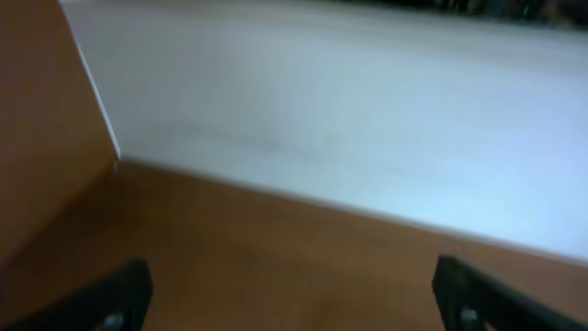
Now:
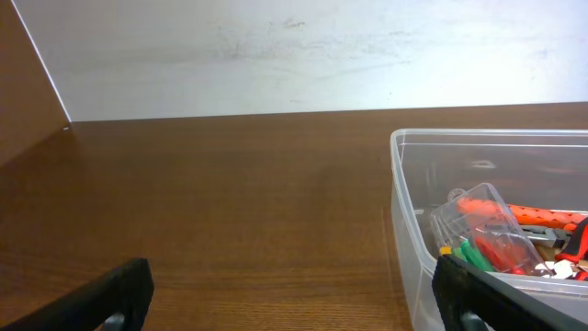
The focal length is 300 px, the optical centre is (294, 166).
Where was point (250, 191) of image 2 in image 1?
[259, 308]
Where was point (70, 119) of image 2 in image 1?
[118, 155]
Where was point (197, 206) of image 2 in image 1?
[214, 315]
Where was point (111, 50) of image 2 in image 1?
[163, 114]
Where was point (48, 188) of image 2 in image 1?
[97, 251]
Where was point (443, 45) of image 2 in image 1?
[470, 188]
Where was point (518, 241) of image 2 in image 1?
out of view
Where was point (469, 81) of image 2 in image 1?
[487, 219]
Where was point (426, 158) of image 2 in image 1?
out of view
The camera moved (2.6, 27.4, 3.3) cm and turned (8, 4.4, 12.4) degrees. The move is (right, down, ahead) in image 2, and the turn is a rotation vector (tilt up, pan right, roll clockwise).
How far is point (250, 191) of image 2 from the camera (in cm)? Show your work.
In image 1: (259, 308)
Lens distortion: small
Corrected for the turn = (259, 308) rotated by (-8, -4.4, -12.4) degrees = (271, 372)
Shift in y = 372 - 191 = 181 px
Pixels from centre = 372 - 166 = 206 px
Depth = (focal length × move down - pixels from centre × move ahead) / shift = (300 × 27.4 - 206 × 3.3) / 181 = (8220 - 679.8) / 181 = 7540.2 / 181 = 41.7 cm
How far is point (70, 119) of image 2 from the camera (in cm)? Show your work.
In image 1: (118, 155)
Lens distortion: small
Corrected for the turn = (118, 155) rotated by (-8, -4.4, -12.4) degrees = (89, 240)
Shift in y = 240 - 119 = 121 px
Pixels from centre = 240 - 166 = 74 px
Depth = (focal length × move down - pixels from centre × move ahead) / shift = (300 × 27.4 - 74 × 3.3) / 121 = (8220 - 244.2) / 121 = 7975.8 / 121 = 65.9 cm
